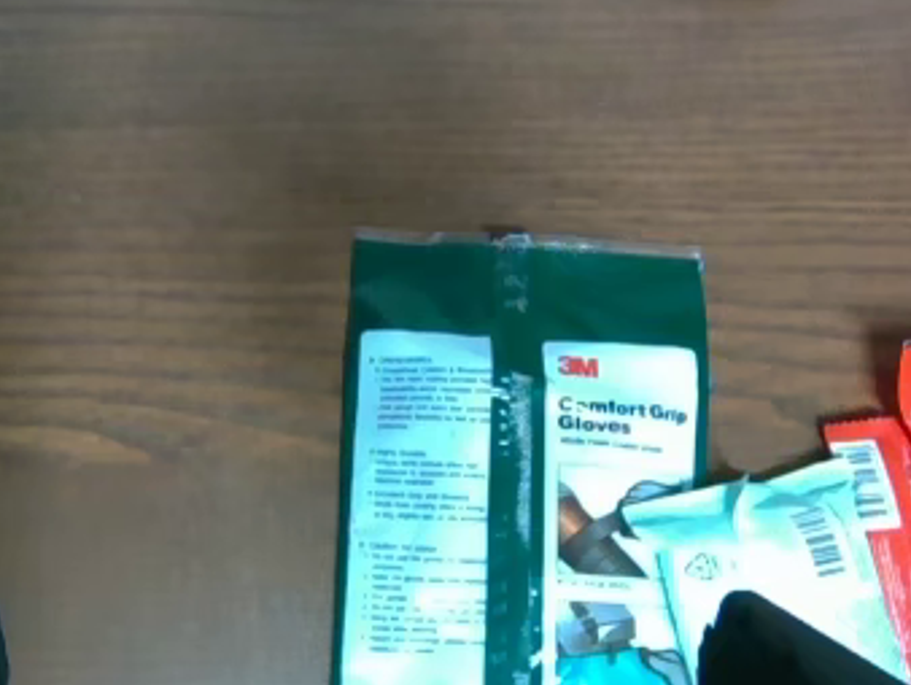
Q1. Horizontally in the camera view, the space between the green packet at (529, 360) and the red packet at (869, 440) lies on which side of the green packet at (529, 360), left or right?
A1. Right.

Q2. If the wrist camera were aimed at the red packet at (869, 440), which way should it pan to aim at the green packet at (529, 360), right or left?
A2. Left.

